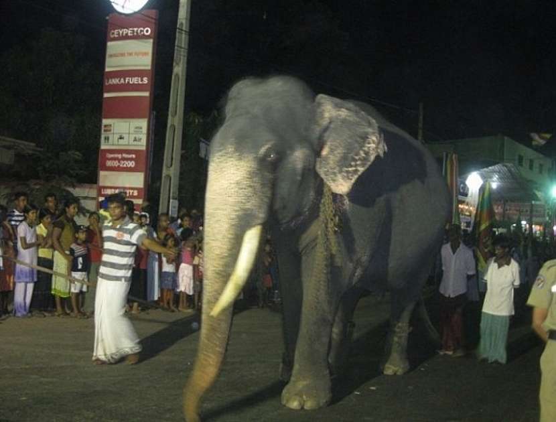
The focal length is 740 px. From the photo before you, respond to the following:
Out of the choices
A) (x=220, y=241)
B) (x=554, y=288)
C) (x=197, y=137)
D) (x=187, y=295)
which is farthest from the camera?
(x=197, y=137)

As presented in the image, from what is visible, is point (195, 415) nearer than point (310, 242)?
Yes

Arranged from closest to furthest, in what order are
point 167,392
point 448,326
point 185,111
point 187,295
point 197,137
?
1. point 167,392
2. point 448,326
3. point 187,295
4. point 197,137
5. point 185,111

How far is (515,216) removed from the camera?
3002 centimetres

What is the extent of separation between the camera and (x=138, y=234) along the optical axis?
296 inches

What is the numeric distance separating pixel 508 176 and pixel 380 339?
2127 cm

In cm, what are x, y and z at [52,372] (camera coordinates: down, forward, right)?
(153, 701, -213)

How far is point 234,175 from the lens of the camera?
526 cm

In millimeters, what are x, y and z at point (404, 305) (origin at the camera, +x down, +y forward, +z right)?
(1031, 8055, 1381)

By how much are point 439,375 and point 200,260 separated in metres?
6.25

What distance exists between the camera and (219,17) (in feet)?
94.8

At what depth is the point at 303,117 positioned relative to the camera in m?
5.90

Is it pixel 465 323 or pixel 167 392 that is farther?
pixel 465 323

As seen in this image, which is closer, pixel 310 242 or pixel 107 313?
pixel 310 242

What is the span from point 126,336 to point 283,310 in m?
1.82

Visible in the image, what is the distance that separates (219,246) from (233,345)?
13.6 feet

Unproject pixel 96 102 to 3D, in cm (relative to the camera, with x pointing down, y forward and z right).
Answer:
(-385, 2616, -640)

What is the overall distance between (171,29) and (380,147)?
24.6m

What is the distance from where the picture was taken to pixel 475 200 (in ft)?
94.6

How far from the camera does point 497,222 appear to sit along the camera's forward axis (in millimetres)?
27312

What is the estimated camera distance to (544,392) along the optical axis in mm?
4234

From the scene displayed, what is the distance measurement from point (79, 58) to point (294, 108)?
73.8ft

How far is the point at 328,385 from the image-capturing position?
6.02 m
